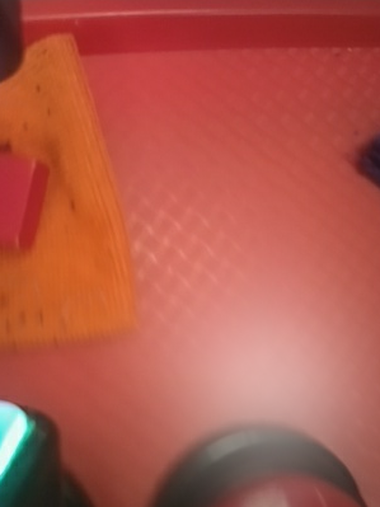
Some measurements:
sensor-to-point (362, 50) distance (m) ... 0.182
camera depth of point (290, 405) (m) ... 0.163
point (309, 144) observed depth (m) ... 0.175
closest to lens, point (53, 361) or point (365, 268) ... point (53, 361)
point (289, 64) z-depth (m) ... 0.176
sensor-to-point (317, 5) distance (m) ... 0.164
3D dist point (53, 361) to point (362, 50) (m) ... 0.179
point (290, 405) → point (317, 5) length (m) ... 0.156
